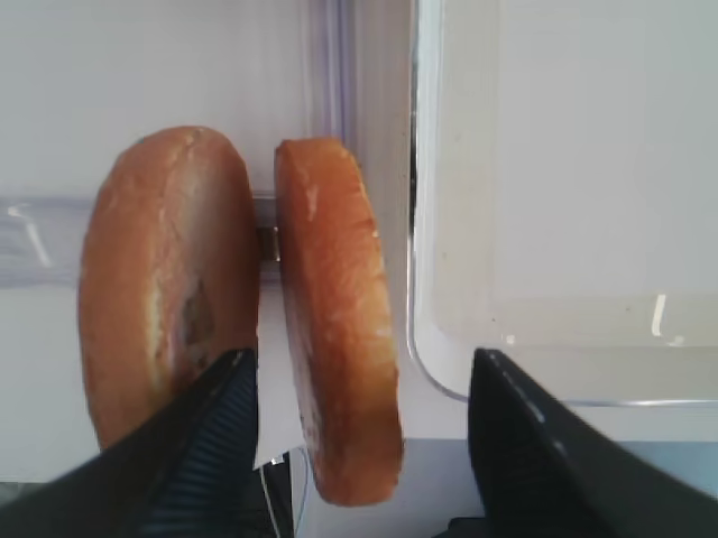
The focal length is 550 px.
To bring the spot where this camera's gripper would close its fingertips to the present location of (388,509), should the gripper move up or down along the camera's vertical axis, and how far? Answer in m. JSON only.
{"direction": "down", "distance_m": 0.209}

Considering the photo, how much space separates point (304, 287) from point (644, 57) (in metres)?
0.142

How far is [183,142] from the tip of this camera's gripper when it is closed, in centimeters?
6.8

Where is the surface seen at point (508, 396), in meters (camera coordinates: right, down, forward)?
(0.025, 0.026, 0.094)

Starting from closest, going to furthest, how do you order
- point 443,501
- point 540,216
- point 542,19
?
1. point 542,19
2. point 540,216
3. point 443,501

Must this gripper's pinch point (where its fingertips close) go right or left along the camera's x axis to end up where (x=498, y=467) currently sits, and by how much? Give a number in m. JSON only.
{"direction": "right", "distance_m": 0.024}

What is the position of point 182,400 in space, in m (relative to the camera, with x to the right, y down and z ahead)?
(-0.030, 0.026, 0.093)

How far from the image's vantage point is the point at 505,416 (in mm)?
95

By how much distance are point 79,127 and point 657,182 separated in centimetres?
20.3

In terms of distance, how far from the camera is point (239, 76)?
186 millimetres

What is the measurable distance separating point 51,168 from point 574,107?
184 mm

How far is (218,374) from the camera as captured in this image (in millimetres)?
102

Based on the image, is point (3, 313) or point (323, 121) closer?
point (323, 121)

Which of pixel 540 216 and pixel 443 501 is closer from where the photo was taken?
pixel 540 216

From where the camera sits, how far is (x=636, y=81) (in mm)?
184

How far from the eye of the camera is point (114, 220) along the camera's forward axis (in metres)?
0.111

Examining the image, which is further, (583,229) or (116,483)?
(583,229)

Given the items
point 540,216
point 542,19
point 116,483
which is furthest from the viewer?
point 540,216

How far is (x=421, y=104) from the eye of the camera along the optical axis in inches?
7.23

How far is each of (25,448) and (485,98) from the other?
9.28 inches

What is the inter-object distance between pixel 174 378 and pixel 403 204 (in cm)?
10.9

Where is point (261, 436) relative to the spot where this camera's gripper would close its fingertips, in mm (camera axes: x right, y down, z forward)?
(-42, 53, 111)

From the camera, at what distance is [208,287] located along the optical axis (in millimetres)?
135

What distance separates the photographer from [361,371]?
10.9 cm

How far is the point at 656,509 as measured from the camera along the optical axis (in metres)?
0.063

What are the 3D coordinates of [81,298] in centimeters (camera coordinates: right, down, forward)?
(-5.5, 1.1, 10.8)

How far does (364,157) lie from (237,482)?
11.9 cm
